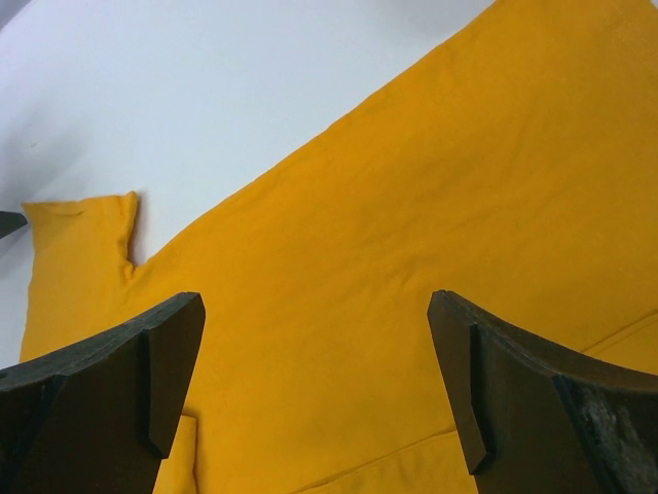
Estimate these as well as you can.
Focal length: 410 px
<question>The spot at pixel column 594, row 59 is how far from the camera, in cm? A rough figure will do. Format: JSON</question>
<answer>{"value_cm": 23}</answer>
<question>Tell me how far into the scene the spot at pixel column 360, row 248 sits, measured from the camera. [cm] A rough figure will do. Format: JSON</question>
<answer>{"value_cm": 28}</answer>
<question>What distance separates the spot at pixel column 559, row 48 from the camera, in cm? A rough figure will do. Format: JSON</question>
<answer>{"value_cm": 24}</answer>
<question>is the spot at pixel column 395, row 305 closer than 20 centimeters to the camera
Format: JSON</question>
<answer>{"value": false}</answer>
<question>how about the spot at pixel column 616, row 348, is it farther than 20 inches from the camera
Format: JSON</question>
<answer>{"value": false}</answer>
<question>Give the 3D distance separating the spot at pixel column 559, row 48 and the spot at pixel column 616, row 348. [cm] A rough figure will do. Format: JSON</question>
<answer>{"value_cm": 17}</answer>
